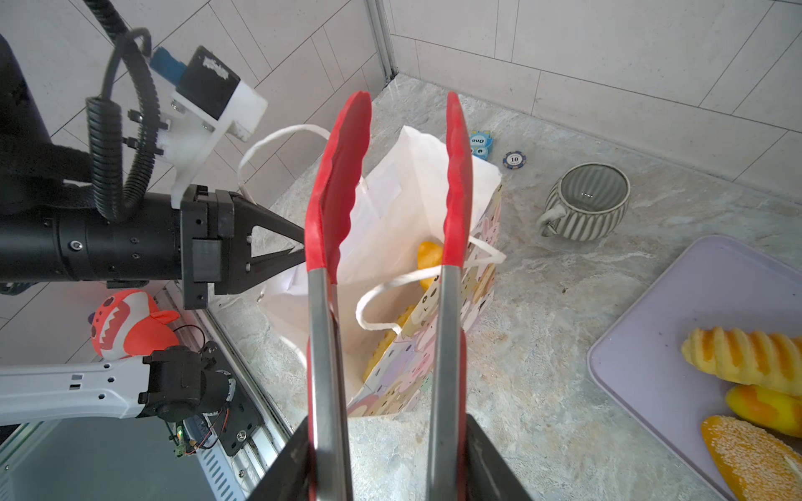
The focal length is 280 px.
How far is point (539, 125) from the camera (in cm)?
55.3
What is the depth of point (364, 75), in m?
0.74
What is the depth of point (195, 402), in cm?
40.7
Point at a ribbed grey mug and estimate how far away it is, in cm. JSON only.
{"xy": [589, 197], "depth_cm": 43.2}
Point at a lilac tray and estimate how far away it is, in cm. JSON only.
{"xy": [691, 296], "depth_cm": 37.6}
